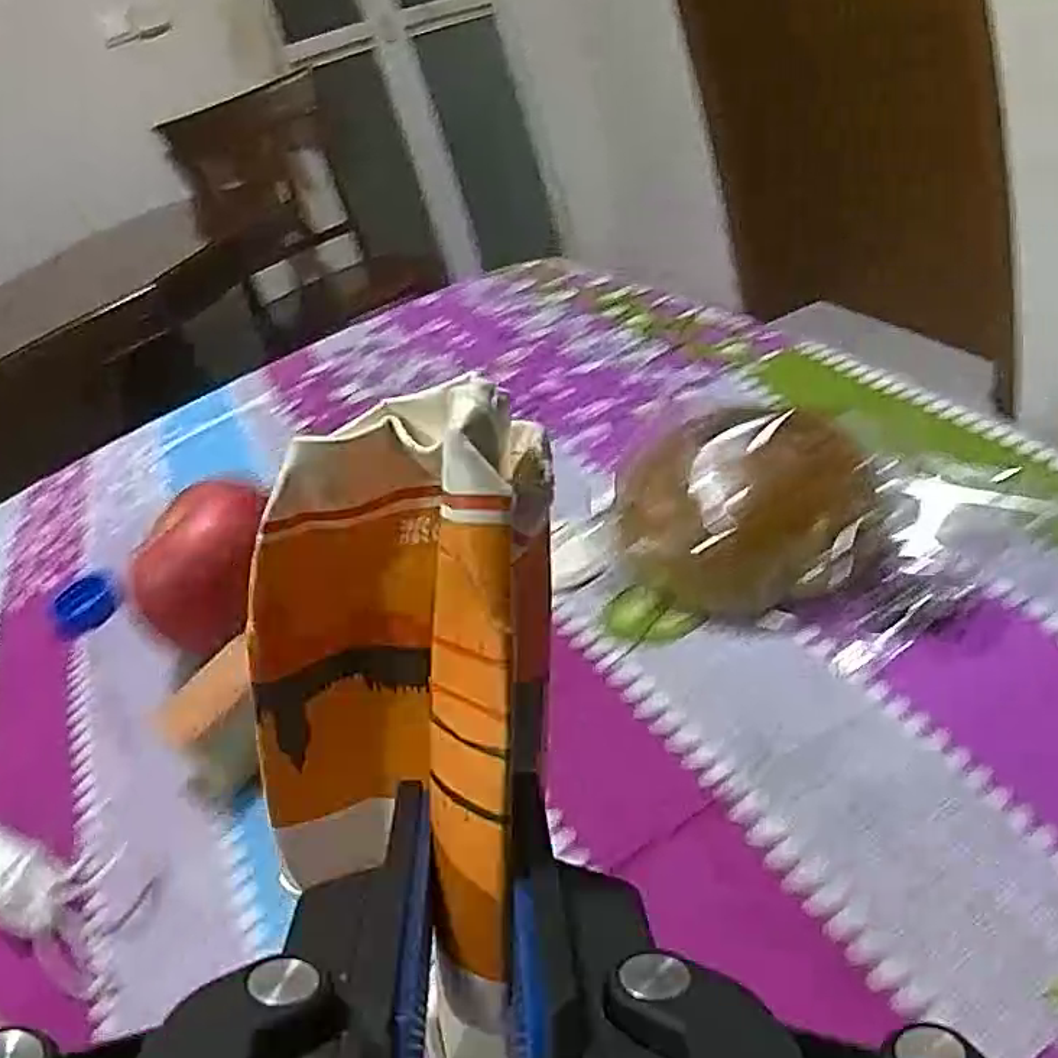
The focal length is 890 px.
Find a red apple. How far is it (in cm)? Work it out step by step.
Location: (187, 577)
Edges: (177, 646), (209, 480)
Span in pixels = √((209 - 177)² + (646 - 480)²) = 169 px
Physical span ≈ 6.6 cm
Depth = focal length × physical span / span in pixels = 890 × 6.6 / 169 = 34.8 cm
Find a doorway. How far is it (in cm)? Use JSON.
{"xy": [444, 127], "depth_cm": 230.1}
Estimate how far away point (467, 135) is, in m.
2.333
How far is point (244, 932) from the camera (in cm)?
24.4
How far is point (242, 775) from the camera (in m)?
0.295
